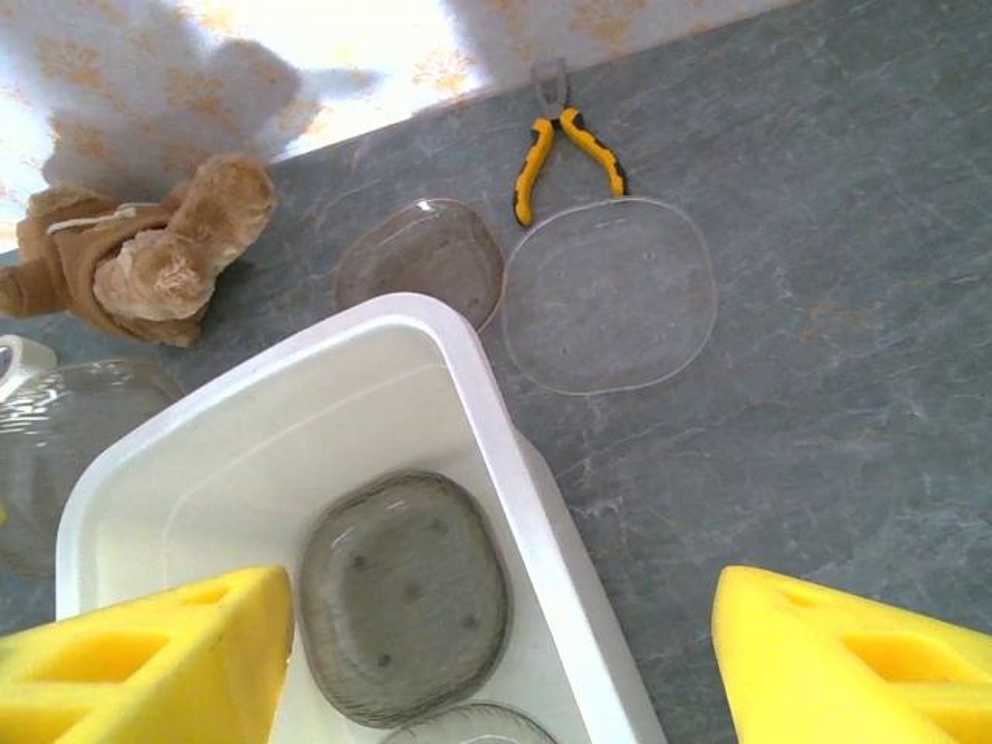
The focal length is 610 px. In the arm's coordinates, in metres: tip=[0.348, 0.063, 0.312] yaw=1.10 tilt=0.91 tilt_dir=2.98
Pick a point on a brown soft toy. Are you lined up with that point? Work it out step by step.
Brown soft toy: at (132, 270)
Going straight down, the gripper lands at: (687, 614)
Offset right in the picture ≈ -0.347 m
Offset up in the picture ≈ 0.227 m
Picture right, in the arm's axes = (cos(yaw), sin(yaw)) = (cos(1.10), sin(1.10)) = (0.454, 0.891)
Picture up, in the arm's axes = (-sin(yaw), cos(yaw)) = (-0.891, 0.454)
Move = offset right × picture right + offset up × picture up = -0.347 × (0.454, 0.891) + 0.227 × (-0.891, 0.454) = (-0.360, -0.206) m
Goal = tip + move = (0.348, 0.063) + (-0.360, -0.206) = (-0.012, -0.143) m
Distance to move = √((-0.360)² + (-0.206)²) = 0.415 m
Lined up (within 0.02 m)? 0.415 ≥ 0.02, so no
